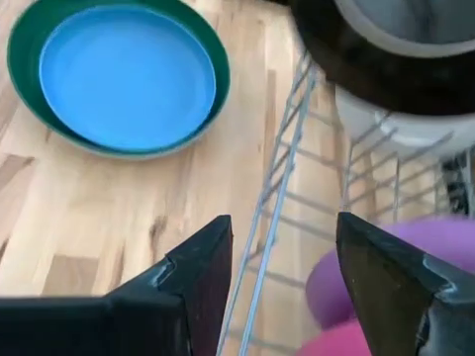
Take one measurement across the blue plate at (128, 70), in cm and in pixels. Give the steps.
Real size ~ 20.6 cm
Edges: (40, 78), (214, 78)
Apparent size = 214 - 40 = 174 px
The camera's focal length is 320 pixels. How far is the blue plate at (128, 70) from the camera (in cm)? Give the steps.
Depth = focal length * real size / apparent size = 320 * 20.6 / 174 = 37.9 cm
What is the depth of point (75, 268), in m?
0.33
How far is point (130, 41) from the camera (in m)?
0.42
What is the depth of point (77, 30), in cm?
39.5
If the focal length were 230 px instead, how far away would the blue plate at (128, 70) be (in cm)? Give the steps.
Depth = focal length * real size / apparent size = 230 * 20.6 / 174 = 27.2 cm
